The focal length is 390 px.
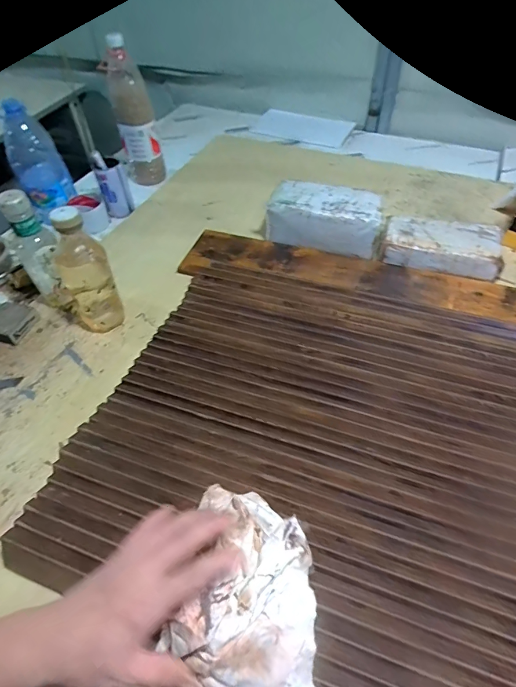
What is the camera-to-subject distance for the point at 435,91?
3.518 feet

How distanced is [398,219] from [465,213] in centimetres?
24.7

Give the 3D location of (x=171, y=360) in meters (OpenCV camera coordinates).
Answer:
(-0.129, 0.025, 0.584)

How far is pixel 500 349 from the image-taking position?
57.4 cm

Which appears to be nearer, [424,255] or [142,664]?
[142,664]

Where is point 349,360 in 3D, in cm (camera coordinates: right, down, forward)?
(13.7, 2.5, 58.6)

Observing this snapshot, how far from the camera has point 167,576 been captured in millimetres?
314

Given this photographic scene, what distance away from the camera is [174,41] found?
1227 mm

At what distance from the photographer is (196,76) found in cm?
136.5

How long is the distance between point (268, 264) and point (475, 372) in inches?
15.88

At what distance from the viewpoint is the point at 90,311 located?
0.636 m

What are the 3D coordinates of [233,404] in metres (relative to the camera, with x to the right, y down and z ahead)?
(-0.034, 0.083, 0.541)

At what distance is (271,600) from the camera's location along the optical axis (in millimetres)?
354

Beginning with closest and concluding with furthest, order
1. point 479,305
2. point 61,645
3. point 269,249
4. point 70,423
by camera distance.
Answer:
point 61,645 → point 70,423 → point 479,305 → point 269,249

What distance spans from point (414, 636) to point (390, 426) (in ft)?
0.726

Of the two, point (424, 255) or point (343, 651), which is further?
point (424, 255)

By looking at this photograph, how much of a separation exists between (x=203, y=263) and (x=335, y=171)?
481mm

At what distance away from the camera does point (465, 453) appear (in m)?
0.476

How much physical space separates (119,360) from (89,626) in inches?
16.02

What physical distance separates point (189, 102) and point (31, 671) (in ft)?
4.992

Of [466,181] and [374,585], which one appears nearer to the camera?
[374,585]

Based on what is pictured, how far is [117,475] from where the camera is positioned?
0.475 metres

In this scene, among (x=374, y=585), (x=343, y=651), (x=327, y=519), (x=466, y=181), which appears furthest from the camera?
(x=466, y=181)
